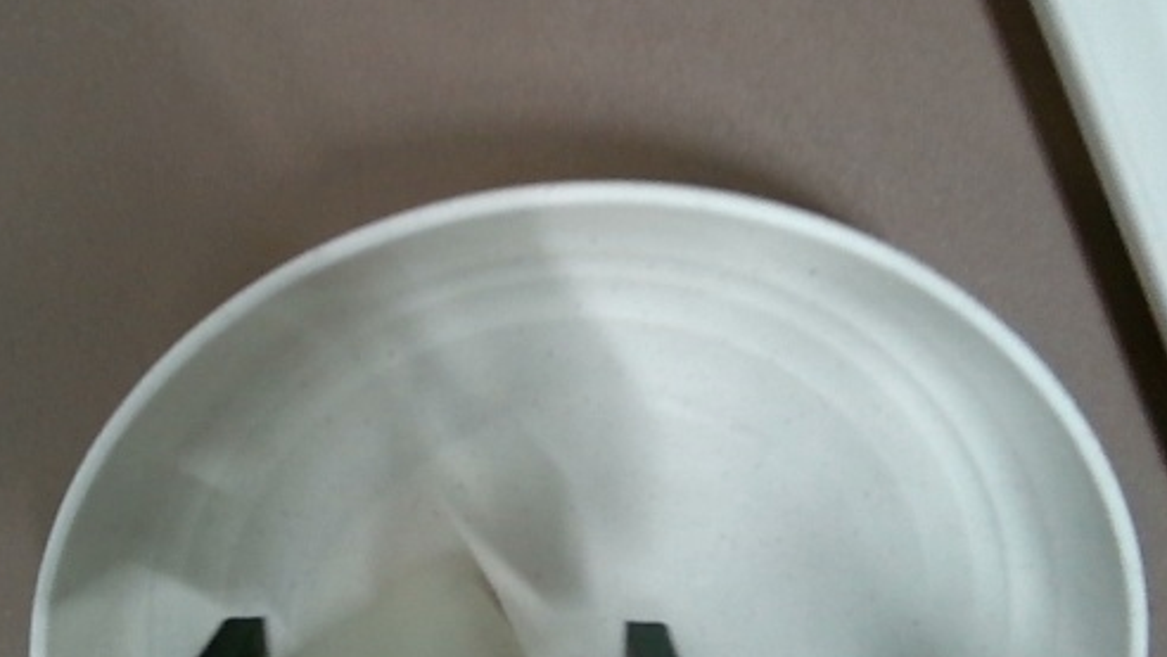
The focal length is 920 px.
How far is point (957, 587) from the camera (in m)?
0.166
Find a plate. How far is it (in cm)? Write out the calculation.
Pixel: (696, 411)
Edges: (50, 544), (1134, 544)
Size in pixels = 1134 - 50 = 1084 px
Physical size ≈ 17.7 cm
Distance from the camera = focal length · physical size / size in pixels = 920 · 17.7 / 1084 = 15.0 cm
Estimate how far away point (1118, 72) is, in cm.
14.9
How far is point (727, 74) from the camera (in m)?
0.153
